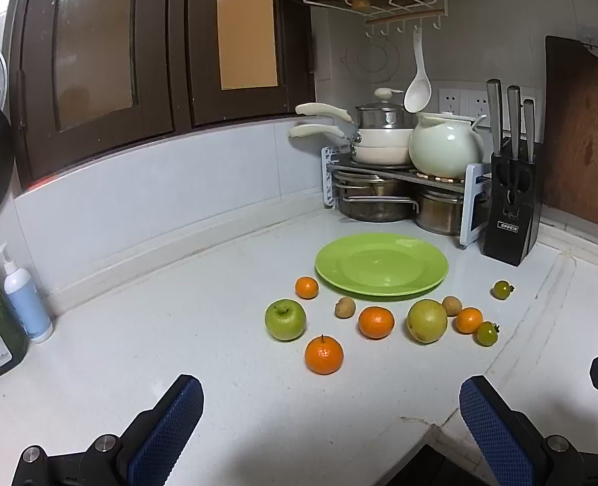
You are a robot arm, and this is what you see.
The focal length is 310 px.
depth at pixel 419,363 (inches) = 12.0
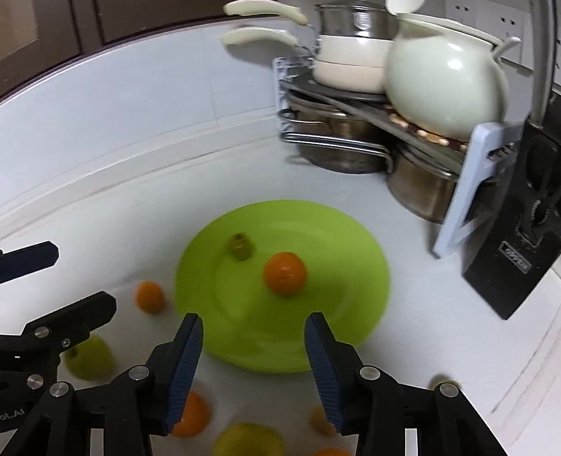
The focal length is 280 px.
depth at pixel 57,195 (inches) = 16.0
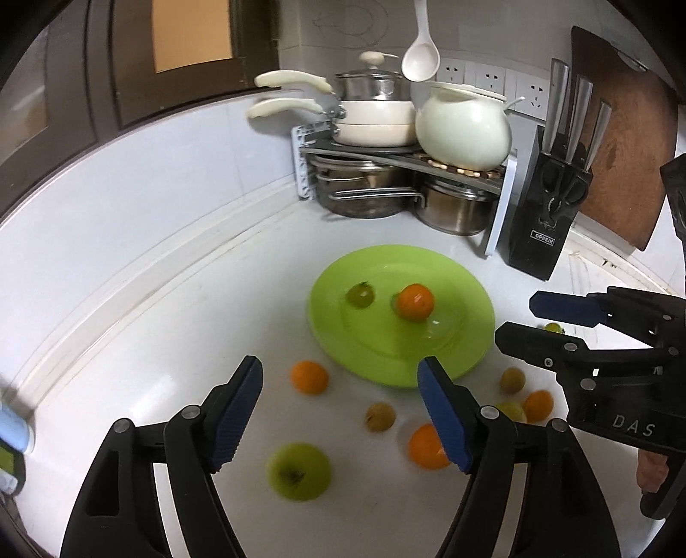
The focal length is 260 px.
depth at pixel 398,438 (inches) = 8.0
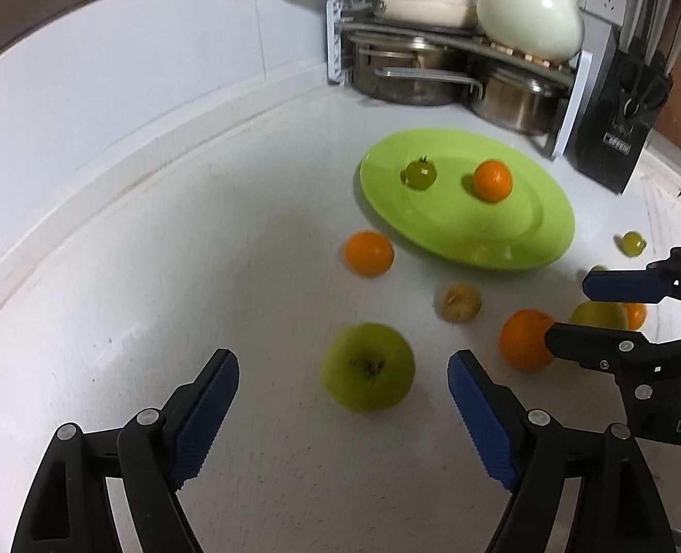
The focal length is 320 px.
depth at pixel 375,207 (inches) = 10.0
